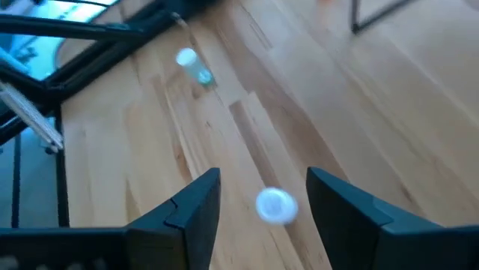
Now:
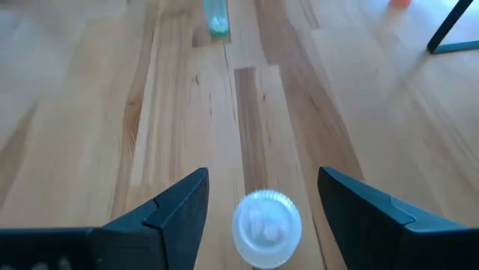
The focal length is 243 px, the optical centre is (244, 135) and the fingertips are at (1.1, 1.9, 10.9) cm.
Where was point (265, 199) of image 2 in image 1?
[270, 195]
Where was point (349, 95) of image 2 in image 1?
[308, 94]
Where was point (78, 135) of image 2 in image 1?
[159, 187]
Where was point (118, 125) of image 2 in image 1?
[178, 174]
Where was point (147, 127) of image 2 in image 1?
[195, 171]
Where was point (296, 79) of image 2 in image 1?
[269, 97]
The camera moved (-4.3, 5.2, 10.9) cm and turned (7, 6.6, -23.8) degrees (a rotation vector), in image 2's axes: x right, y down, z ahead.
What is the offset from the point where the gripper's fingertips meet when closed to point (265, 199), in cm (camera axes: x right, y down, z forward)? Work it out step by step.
In image 1: (270, 195)
Lens distortion: small
With the camera's turn undone = (270, 195) rotated by (-7, -6.6, 23.8) degrees = (209, 227)
Parallax in x = 209 − 265 = -56 px
Pixels from centre = 209 − 244 = -35 px
Depth = (focal length × move right − pixels from centre × move ahead) / parallax = (243 × (-4.3) − (-35) × 10.9) / (-56) = (-1044.9 − (-381.5)) / (-56) = -663.4 / (-56) = 11.8 cm
Right of the camera = (x − centre x) × depth / focal length = (265 − 244) × 11.8 / 243 = 1.0 cm
Down from the camera = (y − centre y) × depth / focal length = (199 − 135) × 11.8 / 243 = 3.1 cm
Offset = (right, down, depth) − fingertips = (1.0, 3.1, 11.8) − (1.1, 1.9, 10.9) = (-0.1, 1.2, 0.9) cm
Between the fingers? maybe
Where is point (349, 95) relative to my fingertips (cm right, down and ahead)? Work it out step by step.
In image 1: (308, 94)
Lens distortion: small
With the camera's turn undone = (308, 94) rotated by (-7, -6.6, 23.8) degrees = (284, 147)
Parallax in x = 284 − 349 = -65 px
Pixels from centre = 284 − 244 = 40 px
Depth = (focal length × move right − pixels from centre × move ahead) / parallax = (243 × (-4.3) − 40 × 10.9) / (-65) = (-1044.9 − 436) / (-65) = -1480.9 / (-65) = 22.8 cm
Right of the camera ≈ 10.0 cm
Down from the camera ≈ -3.8 cm
Offset = (right, down, depth) − fingertips = (10.0, -3.8, 22.8) − (1.1, 1.9, 10.9) = (8.9, -5.7, 11.9) cm
Between the fingers? no
